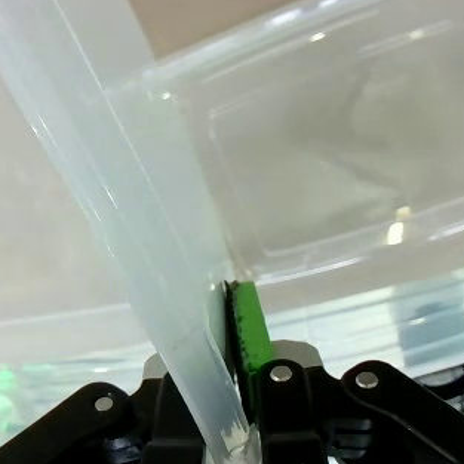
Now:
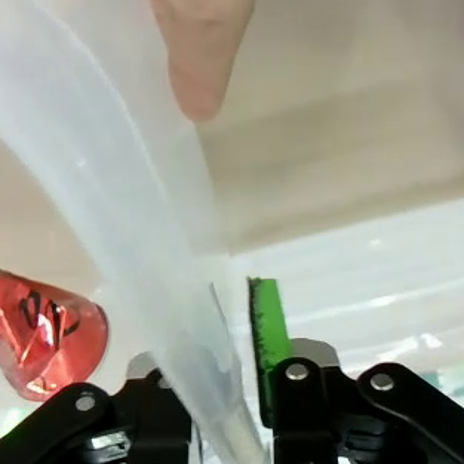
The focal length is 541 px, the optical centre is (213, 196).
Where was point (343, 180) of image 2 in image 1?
out of view
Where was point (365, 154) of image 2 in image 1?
out of view
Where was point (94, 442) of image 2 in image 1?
on the gripper
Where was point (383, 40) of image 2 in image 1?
out of view
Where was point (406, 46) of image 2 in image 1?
out of view
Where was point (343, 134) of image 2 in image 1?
out of view
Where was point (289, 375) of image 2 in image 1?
on the gripper
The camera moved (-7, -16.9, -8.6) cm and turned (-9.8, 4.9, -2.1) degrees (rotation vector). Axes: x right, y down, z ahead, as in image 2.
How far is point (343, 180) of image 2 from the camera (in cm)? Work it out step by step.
Match in image 1: out of view, so can't triangulate
Estimated depth ~ 35.9 cm
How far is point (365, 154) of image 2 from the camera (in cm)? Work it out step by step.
Match in image 1: out of view, so can't triangulate
Estimated depth ~ 34.7 cm
